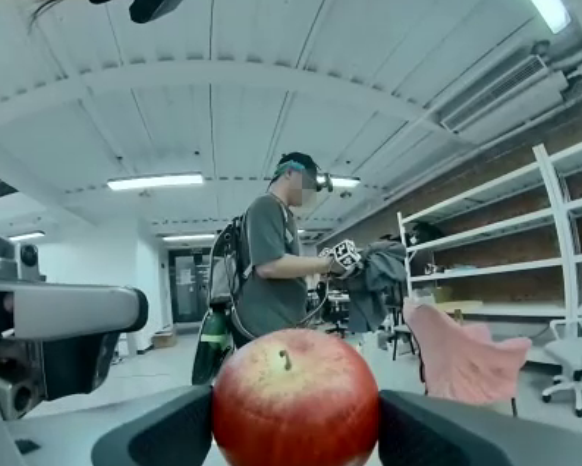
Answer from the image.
Prompt: Is it the red apple at pixel column 298, row 409 or the spot at column 239, row 273 that's farther from the camera?
Response: the spot at column 239, row 273

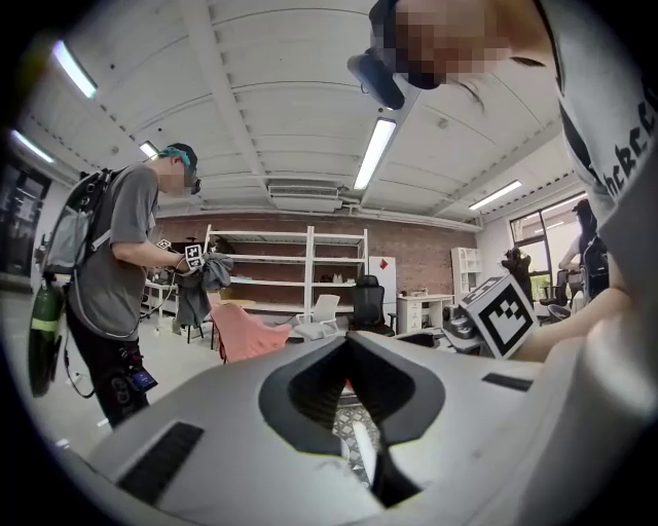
Prompt: Is it the spot at column 410, row 199 or the spot at column 448, row 317 that's farther from the camera?
Response: the spot at column 410, row 199

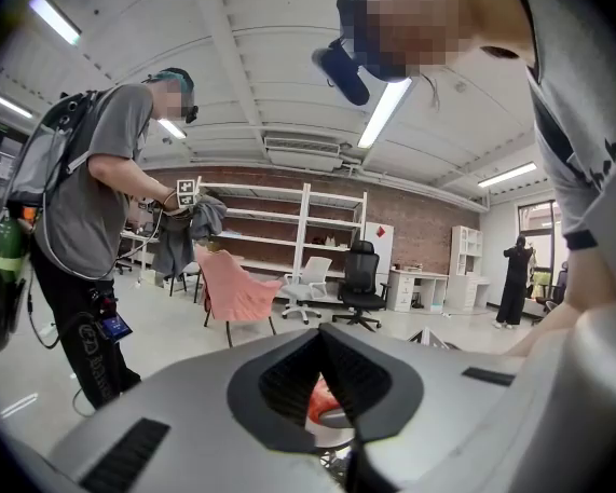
Prompt: Is it the spot at column 393, row 315 or the spot at column 232, row 314 that's farther from the camera?
Response: the spot at column 393, row 315

